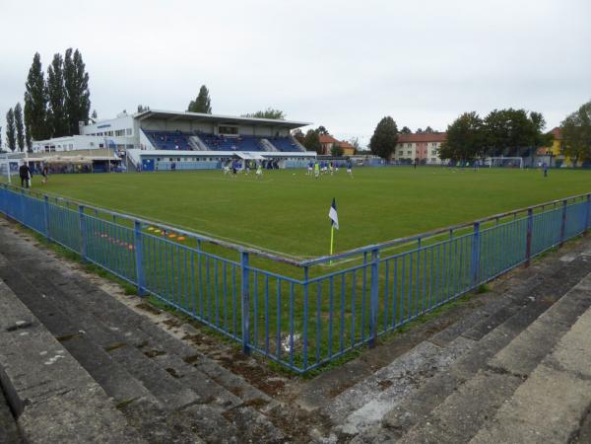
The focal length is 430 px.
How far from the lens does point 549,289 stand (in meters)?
6.77

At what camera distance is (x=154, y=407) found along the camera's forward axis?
336 cm

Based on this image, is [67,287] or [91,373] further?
[67,287]

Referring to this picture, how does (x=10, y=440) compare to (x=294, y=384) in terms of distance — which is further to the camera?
(x=294, y=384)

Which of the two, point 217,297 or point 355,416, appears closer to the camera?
point 355,416

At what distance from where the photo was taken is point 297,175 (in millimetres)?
49469

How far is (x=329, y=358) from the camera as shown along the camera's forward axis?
14.2ft

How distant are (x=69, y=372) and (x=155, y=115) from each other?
72059mm

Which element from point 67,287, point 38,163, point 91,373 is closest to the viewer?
point 91,373

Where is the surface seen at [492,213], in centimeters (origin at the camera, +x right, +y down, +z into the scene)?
(766, -33, 1689)

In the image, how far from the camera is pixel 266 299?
14.6ft

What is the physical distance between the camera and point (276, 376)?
4.17m

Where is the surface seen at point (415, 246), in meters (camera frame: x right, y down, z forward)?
(2.89, 0.58, 10.48)

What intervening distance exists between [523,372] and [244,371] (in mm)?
2556

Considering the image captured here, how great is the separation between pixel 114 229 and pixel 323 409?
5873 mm

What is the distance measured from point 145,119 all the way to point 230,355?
72070 mm

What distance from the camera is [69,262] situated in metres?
8.59

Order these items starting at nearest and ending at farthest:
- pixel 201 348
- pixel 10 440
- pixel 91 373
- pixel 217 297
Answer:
1. pixel 10 440
2. pixel 91 373
3. pixel 201 348
4. pixel 217 297

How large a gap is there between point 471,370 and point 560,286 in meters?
3.92

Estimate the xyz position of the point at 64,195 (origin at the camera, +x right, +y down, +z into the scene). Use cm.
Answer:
(-1289, -146, 2419)

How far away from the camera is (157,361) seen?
445 cm

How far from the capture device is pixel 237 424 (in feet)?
10.7

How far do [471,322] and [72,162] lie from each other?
56034 millimetres
